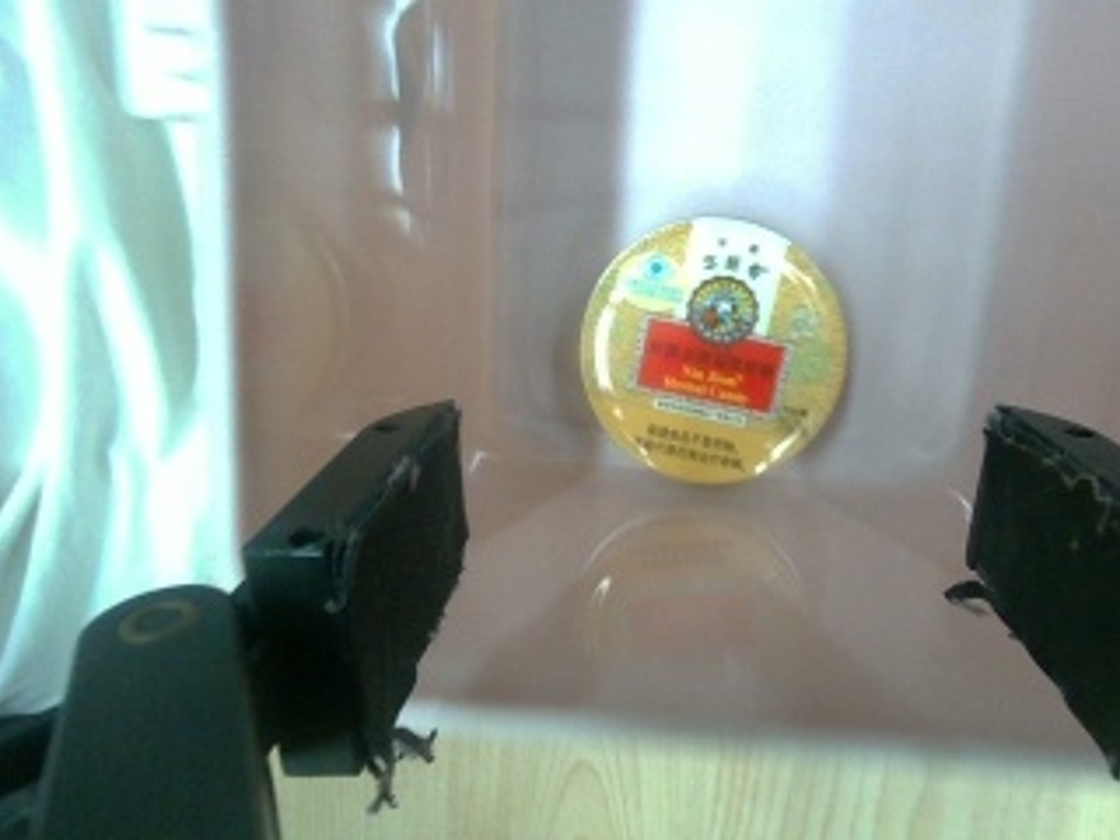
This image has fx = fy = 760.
What width must the gripper clear to close on the round gold tin, in centimeters? Leave out the unit.
Answer: 7.0
Depth reading at the round gold tin, in centimeters? Leave out the unit.
Answer: 20.3
